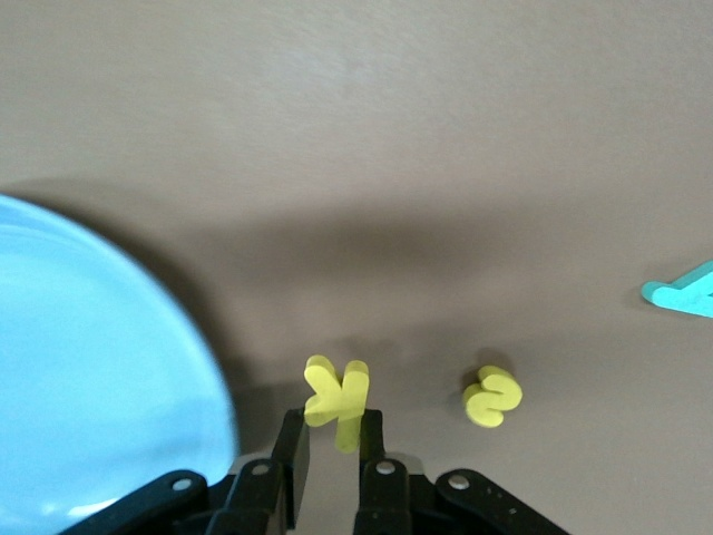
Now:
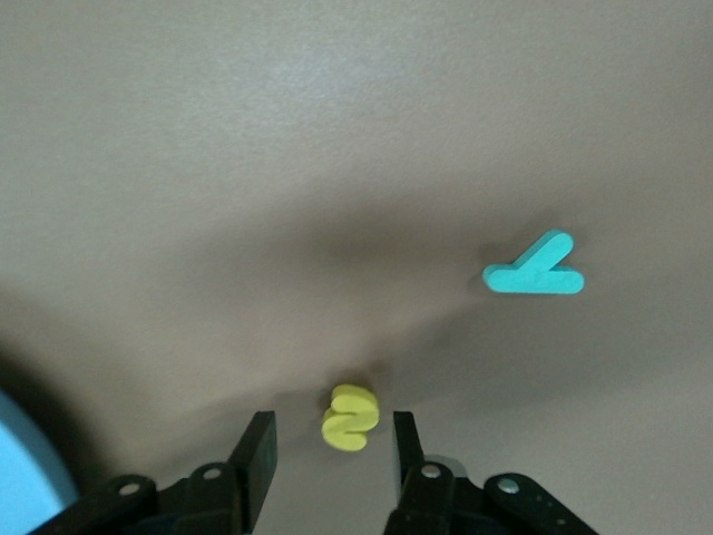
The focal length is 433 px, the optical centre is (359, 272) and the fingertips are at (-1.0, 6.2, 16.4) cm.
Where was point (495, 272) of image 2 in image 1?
[660, 288]
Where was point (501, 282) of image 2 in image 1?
[663, 298]
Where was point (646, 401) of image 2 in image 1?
out of view
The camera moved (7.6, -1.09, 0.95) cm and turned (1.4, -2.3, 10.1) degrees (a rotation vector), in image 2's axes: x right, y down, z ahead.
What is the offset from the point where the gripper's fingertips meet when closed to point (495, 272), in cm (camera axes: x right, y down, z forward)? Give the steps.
Match in image 1: (660, 288)
Lens distortion: small
Without the rotation = (660, 288) rotated by (-1.4, 2.3, -10.1) degrees = (685, 243)
Disparity in x = 685 - 495 = 190 px
Pixels from centre = 685 - 359 = 326 px
Depth = (focal length × move right - pixels from centre × move ahead) / disparity = (433 × 7.6 - 326 × 0.95) / 190 = (3290.8 - 309.7) / 190 = 2981.1 / 190 = 15.7 cm
Right of the camera = (x - centre x) × depth / focal length = (495 - 359) × 15.7 / 433 = 4.9 cm
Down from the camera = (y - centre y) × depth / focal length = (272 - 272) × 15.7 / 433 = 0.0 cm
From the fingertips = (right, down, depth) - fingertips = (4.9, 0.0, 15.7) - (-1.0, 6.2, 16.4) = (5.9, -6.2, -0.7) cm
Between the fingers? no
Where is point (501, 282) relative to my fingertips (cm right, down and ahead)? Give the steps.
Match in image 1: (663, 298)
Lens distortion: small
Without the rotation = (663, 298) rotated by (-1.4, 2.3, -10.1) degrees = (691, 253)
Disparity in x = 691 - 501 = 190 px
Pixels from centre = 691 - 359 = 332 px
Depth = (focal length × move right - pixels from centre × move ahead) / disparity = (433 × 7.6 - 332 × 0.95) / 190 = (3290.8 - 315.4) / 190 = 2975.4 / 190 = 15.7 cm
Right of the camera = (x - centre x) × depth / focal length = (501 - 359) × 15.7 / 433 = 5.1 cm
Down from the camera = (y - centre y) × depth / focal length = (282 - 272) × 15.7 / 433 = 0.4 cm
From the fingertips = (right, down, depth) - fingertips = (5.1, 0.4, 15.7) - (-1.0, 6.2, 16.4) = (6.1, -5.8, -0.7) cm
Between the fingers? no
